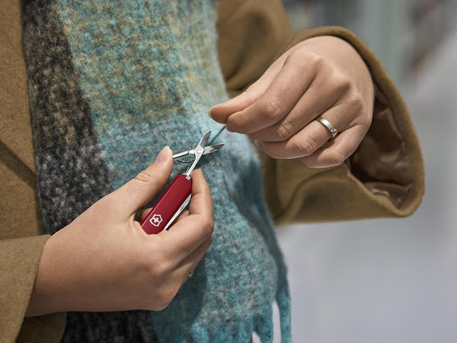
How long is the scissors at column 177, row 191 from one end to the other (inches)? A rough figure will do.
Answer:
Roughly 4 in at its longest.
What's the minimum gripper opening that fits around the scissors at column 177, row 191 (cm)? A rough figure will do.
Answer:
Looks like 2 cm.
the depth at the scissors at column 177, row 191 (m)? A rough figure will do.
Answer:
Estimated at 0.58 m.
